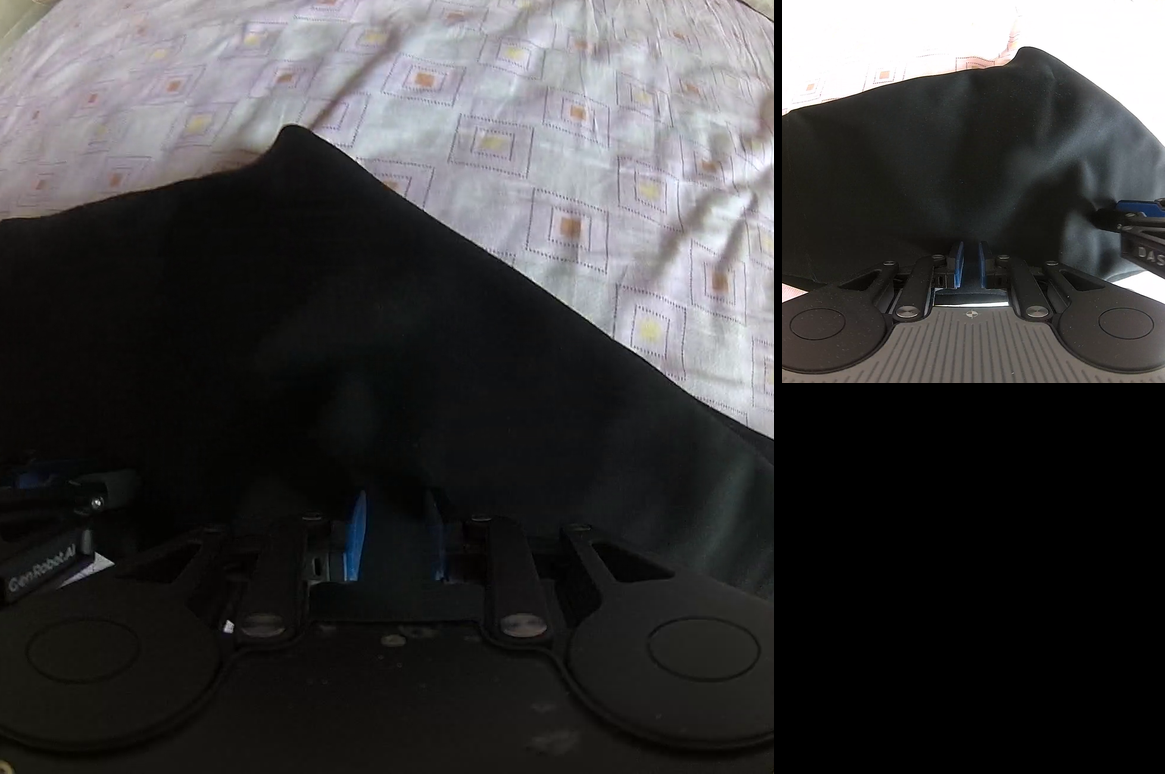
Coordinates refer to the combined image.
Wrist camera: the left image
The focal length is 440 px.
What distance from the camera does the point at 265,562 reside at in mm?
73

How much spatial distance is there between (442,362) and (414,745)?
11.9 centimetres

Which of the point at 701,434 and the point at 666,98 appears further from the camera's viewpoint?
the point at 666,98

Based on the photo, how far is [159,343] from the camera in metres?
0.17

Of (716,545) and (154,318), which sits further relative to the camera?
(154,318)

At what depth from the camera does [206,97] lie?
21.4cm

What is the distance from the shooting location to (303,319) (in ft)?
0.52

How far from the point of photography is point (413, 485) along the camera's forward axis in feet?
0.46

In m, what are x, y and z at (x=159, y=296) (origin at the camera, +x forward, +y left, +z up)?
(0.173, 0.099, 0.040)

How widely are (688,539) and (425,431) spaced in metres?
0.11

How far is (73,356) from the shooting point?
17.3cm

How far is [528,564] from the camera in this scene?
0.07m

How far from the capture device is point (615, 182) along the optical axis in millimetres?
184

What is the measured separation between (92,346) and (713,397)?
28.4 centimetres

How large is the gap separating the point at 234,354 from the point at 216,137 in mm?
141

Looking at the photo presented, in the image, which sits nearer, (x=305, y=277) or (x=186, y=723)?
(x=186, y=723)

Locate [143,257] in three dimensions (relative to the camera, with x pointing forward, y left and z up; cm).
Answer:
(17.5, 11.1, 5.9)
